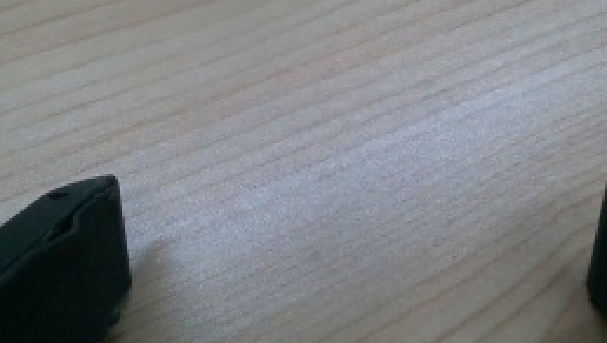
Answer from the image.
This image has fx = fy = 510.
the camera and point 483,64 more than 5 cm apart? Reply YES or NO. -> YES.
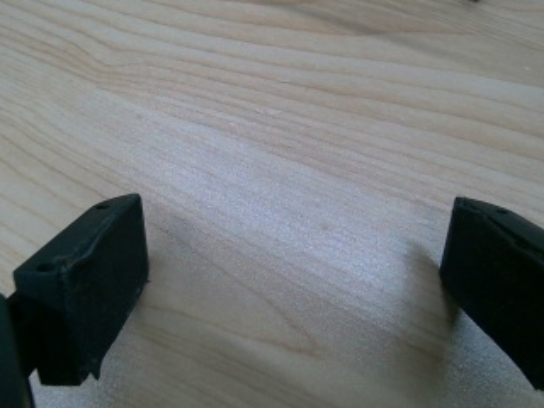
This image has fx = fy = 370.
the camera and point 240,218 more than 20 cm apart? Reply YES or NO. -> NO.
